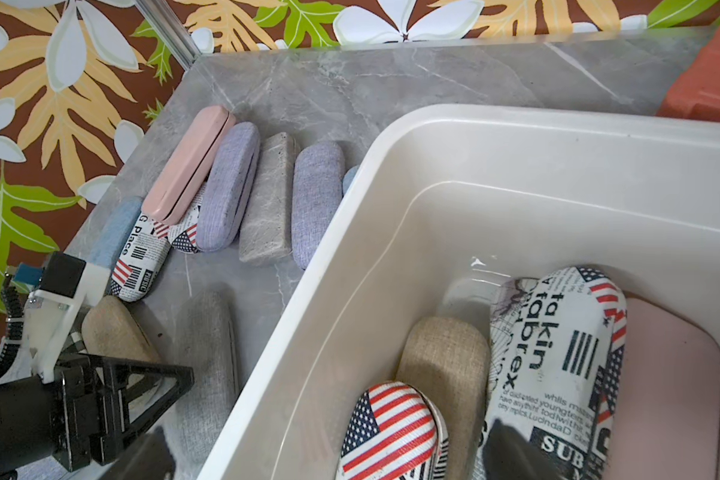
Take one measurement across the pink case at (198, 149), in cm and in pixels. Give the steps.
True size ≈ 15.9 cm
Endpoints: (156, 220), (224, 108)
Apparent size = √((224 - 156)² + (220 - 108)²) = 131 px
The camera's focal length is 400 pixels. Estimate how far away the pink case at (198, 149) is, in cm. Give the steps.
Distance = focal length × true size / apparent size = 400 × 15.9 / 131 = 48.5 cm
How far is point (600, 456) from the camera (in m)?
0.21
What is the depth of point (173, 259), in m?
0.54
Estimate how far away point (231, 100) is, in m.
0.68
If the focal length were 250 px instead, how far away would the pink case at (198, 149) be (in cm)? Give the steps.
Distance = focal length × true size / apparent size = 250 × 15.9 / 131 = 30.3 cm
